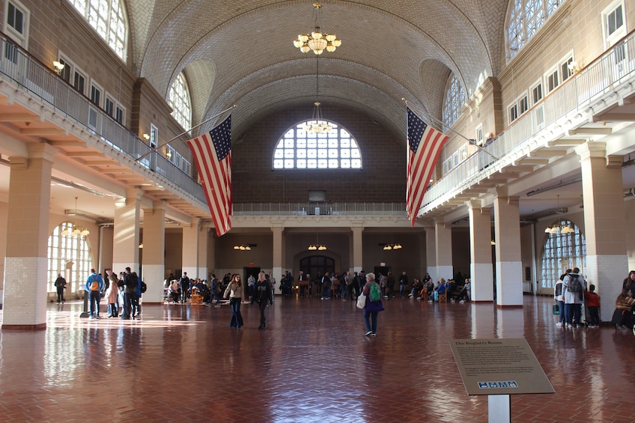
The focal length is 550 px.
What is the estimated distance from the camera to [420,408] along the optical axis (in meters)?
5.69

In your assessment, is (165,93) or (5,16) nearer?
(5,16)

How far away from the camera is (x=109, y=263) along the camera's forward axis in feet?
117

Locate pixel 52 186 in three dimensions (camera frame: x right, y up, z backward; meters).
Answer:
(-10.03, 0.94, -20.70)

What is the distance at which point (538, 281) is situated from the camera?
3197cm

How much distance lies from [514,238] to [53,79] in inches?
636

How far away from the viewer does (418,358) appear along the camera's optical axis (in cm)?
883

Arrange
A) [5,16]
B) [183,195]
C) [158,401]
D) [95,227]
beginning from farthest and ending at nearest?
[95,227] → [183,195] → [5,16] → [158,401]

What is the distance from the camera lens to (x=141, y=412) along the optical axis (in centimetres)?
551

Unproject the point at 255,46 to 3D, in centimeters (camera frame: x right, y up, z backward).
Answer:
(-322, 863, -2852)

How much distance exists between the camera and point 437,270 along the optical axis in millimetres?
30344

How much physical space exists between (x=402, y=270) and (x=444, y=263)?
33.5ft

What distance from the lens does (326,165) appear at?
40.2m

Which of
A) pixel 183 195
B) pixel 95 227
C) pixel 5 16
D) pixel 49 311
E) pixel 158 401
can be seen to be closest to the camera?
pixel 158 401

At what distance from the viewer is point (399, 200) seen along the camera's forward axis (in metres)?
39.4

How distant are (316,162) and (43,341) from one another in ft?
99.5

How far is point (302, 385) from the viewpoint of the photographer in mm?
6816

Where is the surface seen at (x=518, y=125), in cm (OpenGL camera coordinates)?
(583, 250, -1585)

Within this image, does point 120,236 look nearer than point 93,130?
No

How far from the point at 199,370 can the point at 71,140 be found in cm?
849

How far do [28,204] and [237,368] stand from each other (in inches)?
336

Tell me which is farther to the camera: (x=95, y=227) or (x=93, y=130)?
(x=95, y=227)

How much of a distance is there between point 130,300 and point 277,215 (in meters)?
17.1
